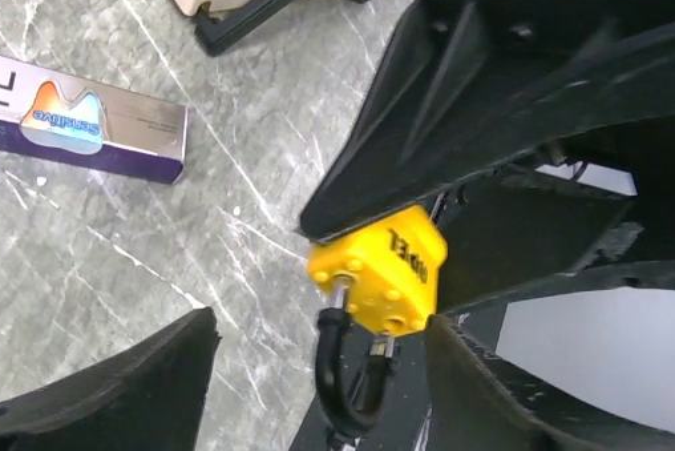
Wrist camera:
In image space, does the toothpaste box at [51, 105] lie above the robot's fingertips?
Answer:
Yes
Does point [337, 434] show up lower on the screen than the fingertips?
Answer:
Yes
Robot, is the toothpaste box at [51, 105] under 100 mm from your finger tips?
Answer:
No
